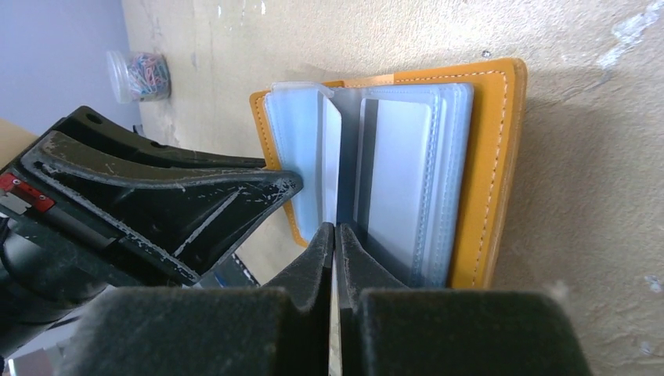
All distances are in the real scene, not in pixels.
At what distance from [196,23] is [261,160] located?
184 millimetres

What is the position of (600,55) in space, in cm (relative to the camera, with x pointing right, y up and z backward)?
(6.7, 3.5, -8.6)

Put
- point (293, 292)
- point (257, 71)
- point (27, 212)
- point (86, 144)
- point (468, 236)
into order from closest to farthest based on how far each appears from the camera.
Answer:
point (293, 292)
point (468, 236)
point (27, 212)
point (86, 144)
point (257, 71)

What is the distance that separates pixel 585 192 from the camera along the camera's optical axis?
0.10 m

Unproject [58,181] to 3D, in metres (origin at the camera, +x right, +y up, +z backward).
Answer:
(-0.119, 0.005, -0.143)

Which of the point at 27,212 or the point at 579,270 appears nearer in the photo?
the point at 579,270

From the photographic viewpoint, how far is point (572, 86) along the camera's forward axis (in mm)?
92

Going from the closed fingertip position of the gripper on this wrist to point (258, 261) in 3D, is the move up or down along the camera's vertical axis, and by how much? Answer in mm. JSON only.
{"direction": "down", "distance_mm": 46}

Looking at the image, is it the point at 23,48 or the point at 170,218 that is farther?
the point at 23,48

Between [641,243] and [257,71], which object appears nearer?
[641,243]

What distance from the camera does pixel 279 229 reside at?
0.26 metres

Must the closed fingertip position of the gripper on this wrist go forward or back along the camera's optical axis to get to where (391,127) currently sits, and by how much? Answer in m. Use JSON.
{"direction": "back", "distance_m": 0.033}

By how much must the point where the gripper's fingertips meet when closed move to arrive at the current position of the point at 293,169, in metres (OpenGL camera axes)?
(-0.024, 0.029, -0.041)

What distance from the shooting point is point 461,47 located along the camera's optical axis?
0.11 metres

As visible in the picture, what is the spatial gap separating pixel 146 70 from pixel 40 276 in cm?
30.3

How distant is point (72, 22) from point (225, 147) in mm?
464

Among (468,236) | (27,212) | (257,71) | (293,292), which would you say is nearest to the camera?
(293,292)

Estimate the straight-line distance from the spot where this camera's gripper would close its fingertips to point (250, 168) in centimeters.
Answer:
7.3

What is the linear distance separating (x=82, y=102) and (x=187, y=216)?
586mm

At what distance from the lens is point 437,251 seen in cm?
10.6

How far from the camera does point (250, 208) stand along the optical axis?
7.60 inches

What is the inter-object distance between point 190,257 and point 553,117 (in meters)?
0.18

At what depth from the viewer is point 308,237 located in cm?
20.2

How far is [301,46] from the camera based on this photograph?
0.18 m

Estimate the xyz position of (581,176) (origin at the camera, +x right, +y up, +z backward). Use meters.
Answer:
(0.068, 0.005, -0.095)

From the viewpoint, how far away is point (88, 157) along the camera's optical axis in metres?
0.15

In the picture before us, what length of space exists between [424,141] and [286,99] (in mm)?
88
